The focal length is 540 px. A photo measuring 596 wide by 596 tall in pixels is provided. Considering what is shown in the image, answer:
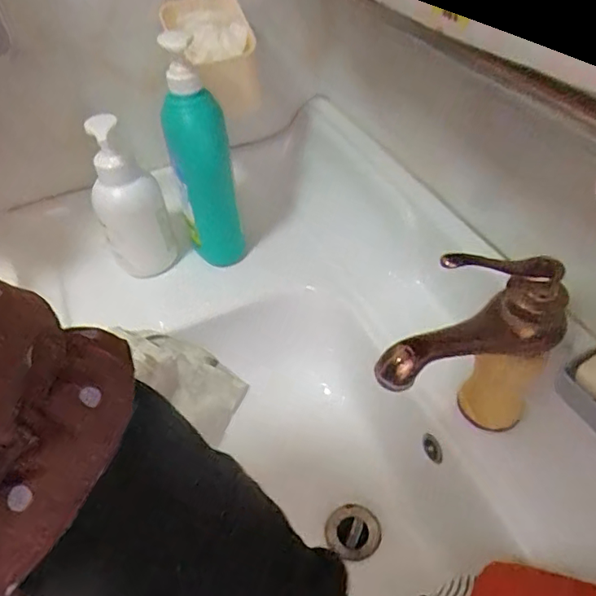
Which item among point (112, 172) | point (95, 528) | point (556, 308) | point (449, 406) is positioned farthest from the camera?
point (112, 172)

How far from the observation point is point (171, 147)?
0.647 m

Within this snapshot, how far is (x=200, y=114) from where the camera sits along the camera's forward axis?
1.941 feet

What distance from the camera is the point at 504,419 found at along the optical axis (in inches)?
19.50

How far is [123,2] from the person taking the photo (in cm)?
64.5

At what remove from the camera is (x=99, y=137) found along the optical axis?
1.874 feet

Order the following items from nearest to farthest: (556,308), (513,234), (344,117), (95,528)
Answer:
(95,528)
(556,308)
(344,117)
(513,234)

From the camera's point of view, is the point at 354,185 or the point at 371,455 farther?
the point at 354,185

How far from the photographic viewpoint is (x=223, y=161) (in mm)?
624

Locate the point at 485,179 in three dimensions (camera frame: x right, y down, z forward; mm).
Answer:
(244, -154, 705)

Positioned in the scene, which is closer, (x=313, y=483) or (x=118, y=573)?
(x=118, y=573)

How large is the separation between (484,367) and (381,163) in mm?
345

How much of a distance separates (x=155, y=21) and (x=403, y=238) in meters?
0.405

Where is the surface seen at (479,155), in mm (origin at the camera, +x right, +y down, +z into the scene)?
(213, -167, 638)

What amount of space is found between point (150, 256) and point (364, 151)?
0.328 meters

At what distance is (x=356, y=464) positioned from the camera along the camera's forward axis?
2.078 ft

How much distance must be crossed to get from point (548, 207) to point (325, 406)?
1.345 ft

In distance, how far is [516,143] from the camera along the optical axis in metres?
0.566

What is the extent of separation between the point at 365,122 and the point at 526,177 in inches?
8.30

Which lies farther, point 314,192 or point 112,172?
point 314,192

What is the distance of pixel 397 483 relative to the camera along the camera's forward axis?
0.596 metres

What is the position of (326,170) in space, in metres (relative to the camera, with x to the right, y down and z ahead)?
(0.044, -0.193, 0.818)

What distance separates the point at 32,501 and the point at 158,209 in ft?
1.796
